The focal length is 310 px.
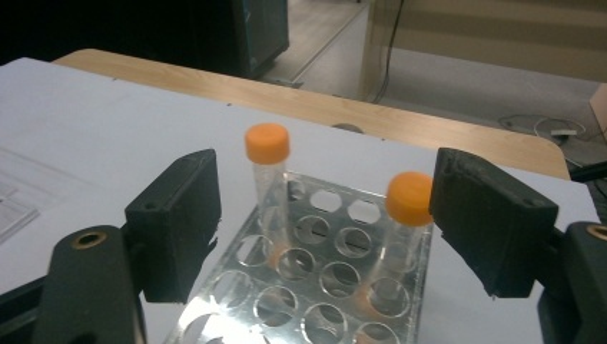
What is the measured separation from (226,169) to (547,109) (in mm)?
1930

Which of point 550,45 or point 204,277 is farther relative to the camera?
point 550,45

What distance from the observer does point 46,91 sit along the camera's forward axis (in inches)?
17.01

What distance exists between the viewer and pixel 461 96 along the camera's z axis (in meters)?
1.723

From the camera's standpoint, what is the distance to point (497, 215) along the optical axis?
0.076m

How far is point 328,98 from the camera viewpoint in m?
0.456

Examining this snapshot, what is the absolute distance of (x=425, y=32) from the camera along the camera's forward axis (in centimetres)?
128.4

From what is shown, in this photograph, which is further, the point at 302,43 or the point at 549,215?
the point at 302,43

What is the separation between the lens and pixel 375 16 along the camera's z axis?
134.9 cm

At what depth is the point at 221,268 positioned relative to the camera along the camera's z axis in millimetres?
157

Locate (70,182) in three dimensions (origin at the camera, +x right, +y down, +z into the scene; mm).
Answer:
(-228, 10, 304)

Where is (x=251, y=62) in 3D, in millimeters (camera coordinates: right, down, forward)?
(-275, -595, 1668)

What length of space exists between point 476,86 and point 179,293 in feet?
6.845

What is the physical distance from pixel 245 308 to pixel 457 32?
1.411 metres

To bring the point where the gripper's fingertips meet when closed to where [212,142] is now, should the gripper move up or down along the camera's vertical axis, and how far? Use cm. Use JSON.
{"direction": "up", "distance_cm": 4.2}

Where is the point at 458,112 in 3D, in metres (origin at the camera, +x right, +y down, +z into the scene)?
(0.812, -0.314, 1.606)

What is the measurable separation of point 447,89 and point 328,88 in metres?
0.680

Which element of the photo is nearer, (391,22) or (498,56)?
(498,56)

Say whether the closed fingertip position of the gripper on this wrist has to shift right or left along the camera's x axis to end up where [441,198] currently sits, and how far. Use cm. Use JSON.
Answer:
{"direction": "right", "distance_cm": 3.4}

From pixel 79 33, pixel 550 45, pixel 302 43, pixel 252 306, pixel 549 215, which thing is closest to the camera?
pixel 549 215

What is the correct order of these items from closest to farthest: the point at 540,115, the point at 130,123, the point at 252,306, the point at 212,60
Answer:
the point at 252,306 < the point at 130,123 < the point at 212,60 < the point at 540,115

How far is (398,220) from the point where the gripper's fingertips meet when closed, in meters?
0.032

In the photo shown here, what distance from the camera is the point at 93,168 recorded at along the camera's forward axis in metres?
0.318

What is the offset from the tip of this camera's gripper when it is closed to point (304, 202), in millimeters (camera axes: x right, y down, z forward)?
(-8, 10, 75)

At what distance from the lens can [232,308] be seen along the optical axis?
144 mm

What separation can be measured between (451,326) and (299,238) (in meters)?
0.127

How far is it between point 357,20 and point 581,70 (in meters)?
1.919
